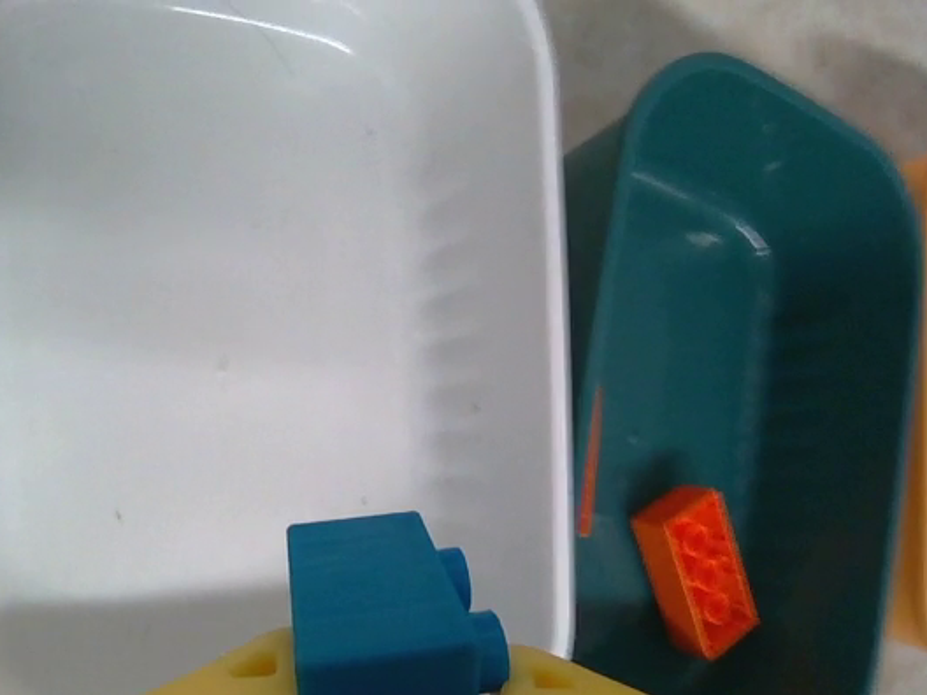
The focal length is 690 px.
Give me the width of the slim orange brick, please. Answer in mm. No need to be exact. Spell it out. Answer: thirty-nine millimetres
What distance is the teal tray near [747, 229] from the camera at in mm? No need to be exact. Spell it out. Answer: three hundred eleven millimetres
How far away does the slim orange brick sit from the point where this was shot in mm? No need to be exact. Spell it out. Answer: two hundred seventy-eight millimetres
